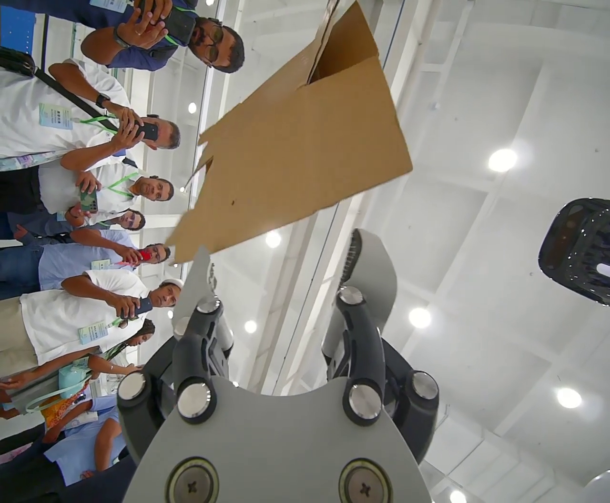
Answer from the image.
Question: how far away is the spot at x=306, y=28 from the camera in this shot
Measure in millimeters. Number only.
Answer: 3121

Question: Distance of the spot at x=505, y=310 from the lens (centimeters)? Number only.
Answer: 274.5

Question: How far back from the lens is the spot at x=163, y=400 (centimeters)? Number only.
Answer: 6.8

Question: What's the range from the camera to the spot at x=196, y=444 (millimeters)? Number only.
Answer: 48

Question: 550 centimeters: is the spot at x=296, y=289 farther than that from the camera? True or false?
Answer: false

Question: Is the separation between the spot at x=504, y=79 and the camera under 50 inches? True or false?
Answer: false

